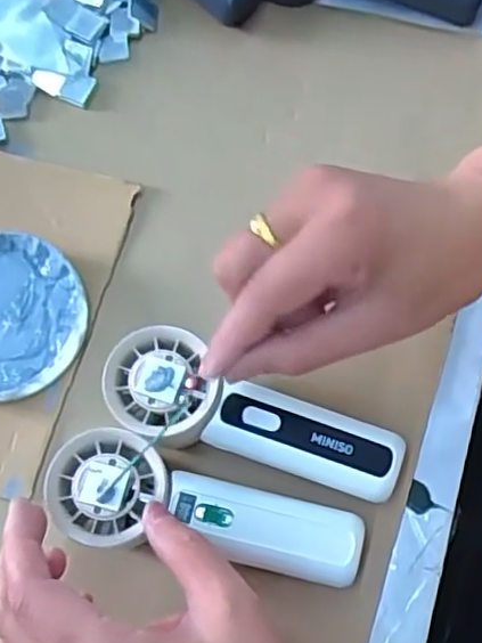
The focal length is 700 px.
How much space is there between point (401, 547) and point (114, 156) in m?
0.299

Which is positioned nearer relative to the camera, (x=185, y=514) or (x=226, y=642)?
(x=226, y=642)

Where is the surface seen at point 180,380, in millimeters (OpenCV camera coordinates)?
(-30, 30, 356)

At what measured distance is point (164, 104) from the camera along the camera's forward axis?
0.482m

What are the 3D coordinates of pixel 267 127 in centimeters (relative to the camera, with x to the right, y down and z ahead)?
(1.8, -12.6, 47.2)

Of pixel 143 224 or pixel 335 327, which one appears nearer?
pixel 335 327

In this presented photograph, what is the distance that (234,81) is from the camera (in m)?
0.484

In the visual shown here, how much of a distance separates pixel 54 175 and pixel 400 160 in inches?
8.77

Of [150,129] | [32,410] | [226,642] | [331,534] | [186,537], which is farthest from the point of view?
[150,129]

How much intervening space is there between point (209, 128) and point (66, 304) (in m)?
0.149

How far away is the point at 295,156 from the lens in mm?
464

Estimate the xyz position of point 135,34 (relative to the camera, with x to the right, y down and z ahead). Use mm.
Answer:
(-71, -193, 502)

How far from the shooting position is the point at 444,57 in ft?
1.553

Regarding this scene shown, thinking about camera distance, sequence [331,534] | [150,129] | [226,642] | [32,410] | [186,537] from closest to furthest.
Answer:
[226,642]
[186,537]
[331,534]
[32,410]
[150,129]

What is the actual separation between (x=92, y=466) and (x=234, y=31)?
311 millimetres

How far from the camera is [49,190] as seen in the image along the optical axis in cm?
46.8

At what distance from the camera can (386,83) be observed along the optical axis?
0.473 meters

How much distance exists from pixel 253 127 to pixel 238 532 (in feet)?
0.872

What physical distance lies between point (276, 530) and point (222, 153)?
0.248 m

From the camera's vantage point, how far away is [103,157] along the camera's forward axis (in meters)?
0.470

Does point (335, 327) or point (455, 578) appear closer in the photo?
point (335, 327)

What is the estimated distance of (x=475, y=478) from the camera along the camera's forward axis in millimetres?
476

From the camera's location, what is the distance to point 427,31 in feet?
1.581
